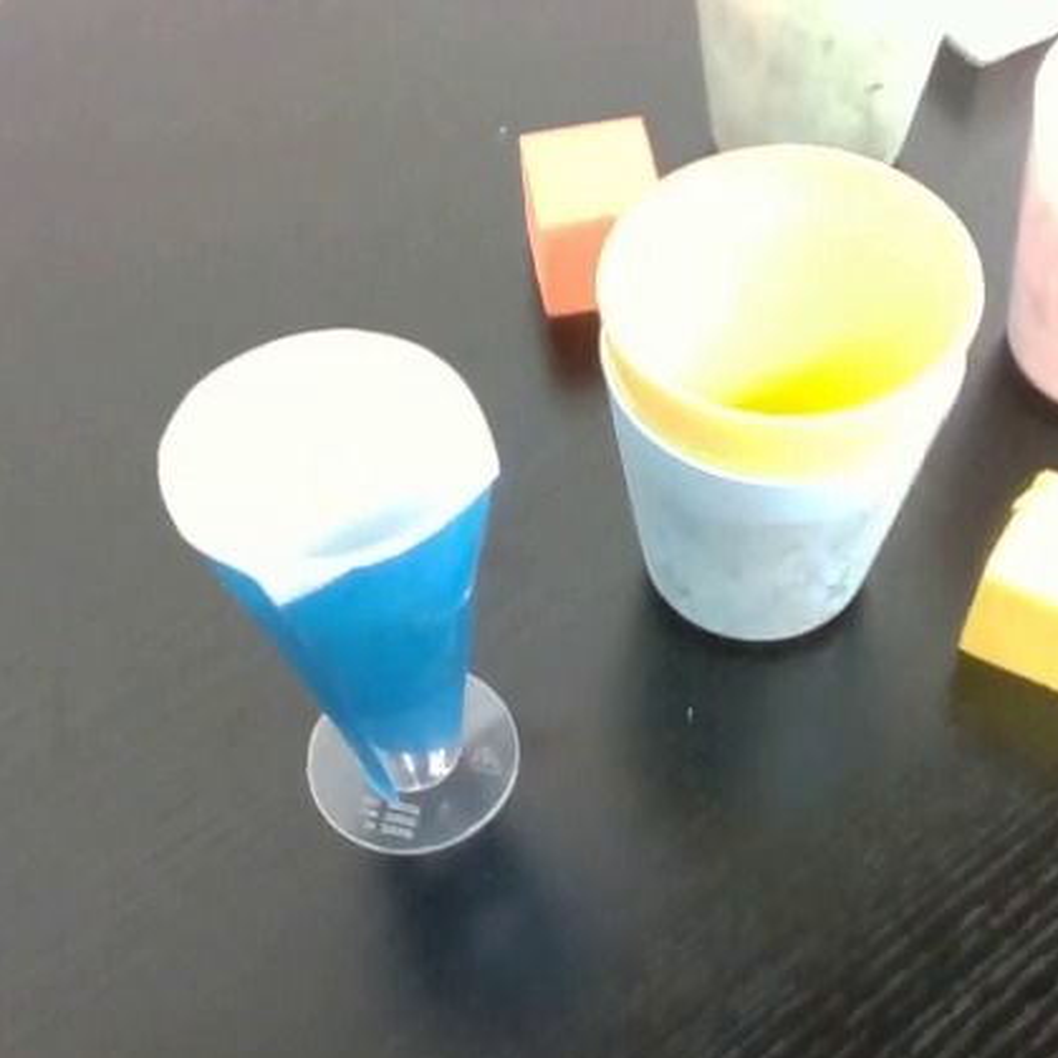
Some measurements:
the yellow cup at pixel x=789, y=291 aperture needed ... 7.7 cm
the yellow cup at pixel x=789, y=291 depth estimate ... 35.5 cm
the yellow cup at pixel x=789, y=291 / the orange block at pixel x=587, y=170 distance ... 10.4 cm
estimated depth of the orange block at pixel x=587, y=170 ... 43.2 cm
